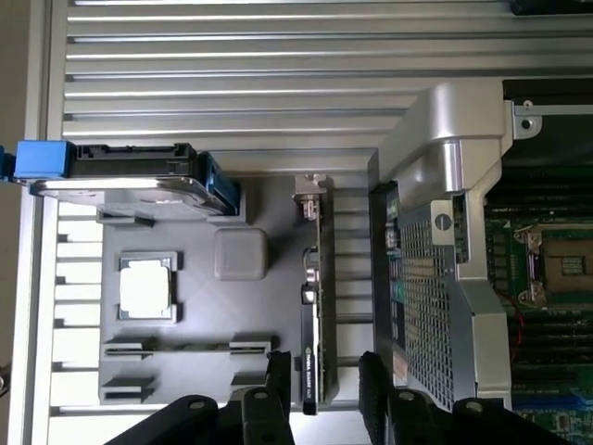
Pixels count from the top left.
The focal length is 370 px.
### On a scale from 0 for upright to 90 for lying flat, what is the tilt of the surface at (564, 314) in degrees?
89 degrees

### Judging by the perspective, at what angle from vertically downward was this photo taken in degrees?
6 degrees

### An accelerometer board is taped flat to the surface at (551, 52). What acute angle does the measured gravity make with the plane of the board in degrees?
90 degrees

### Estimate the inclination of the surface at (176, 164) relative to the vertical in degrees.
88 degrees

